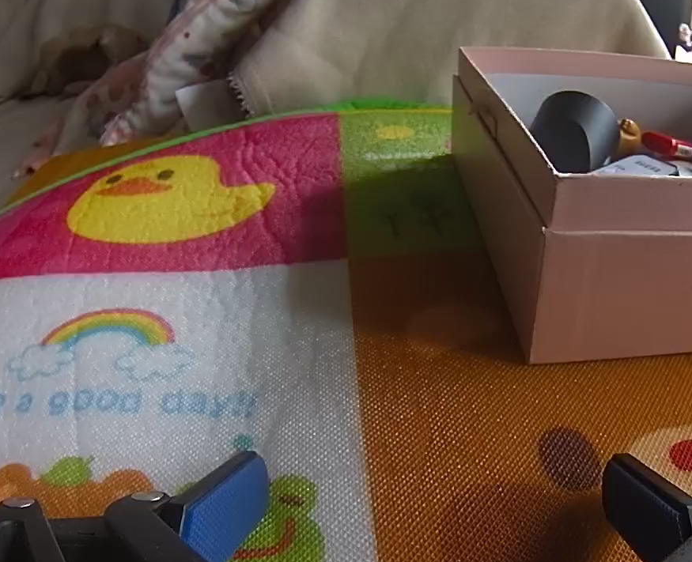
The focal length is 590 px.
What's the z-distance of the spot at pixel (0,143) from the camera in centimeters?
74.3 centimeters
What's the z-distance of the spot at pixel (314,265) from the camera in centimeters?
25.5 centimeters
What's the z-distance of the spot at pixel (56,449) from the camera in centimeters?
17.0 centimeters
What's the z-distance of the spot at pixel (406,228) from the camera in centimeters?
27.8 centimeters
